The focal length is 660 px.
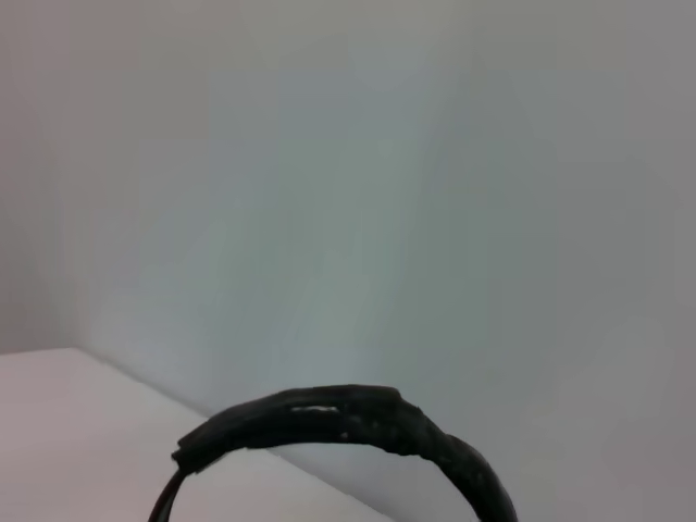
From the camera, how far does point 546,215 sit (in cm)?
41.7

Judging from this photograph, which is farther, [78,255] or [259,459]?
[78,255]

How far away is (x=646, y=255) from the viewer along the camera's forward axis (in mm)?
384

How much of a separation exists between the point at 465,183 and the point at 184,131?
30.1cm

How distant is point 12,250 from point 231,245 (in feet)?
1.30

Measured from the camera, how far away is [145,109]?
655 mm

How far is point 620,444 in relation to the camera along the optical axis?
40.4 cm

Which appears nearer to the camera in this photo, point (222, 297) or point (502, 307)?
point (502, 307)

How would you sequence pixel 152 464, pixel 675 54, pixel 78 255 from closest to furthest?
pixel 675 54, pixel 152 464, pixel 78 255

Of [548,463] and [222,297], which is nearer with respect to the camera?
[548,463]

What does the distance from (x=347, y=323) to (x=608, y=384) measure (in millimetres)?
200

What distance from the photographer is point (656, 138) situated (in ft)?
1.23

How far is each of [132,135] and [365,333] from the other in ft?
1.11

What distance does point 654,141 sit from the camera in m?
0.38

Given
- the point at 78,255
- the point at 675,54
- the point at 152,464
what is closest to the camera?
the point at 675,54

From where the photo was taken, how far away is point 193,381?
0.64 m

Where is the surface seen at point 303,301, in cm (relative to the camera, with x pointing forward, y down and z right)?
(54.7, 3.3, -4.3)

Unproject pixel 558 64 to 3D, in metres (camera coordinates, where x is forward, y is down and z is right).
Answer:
(0.404, -0.121, 0.124)

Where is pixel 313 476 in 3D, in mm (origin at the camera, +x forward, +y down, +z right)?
(534, 173, -34)

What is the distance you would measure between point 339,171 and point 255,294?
0.467 ft

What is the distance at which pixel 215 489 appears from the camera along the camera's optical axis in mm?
486

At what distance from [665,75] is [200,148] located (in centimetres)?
39.6

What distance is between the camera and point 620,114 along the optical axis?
15.16 inches
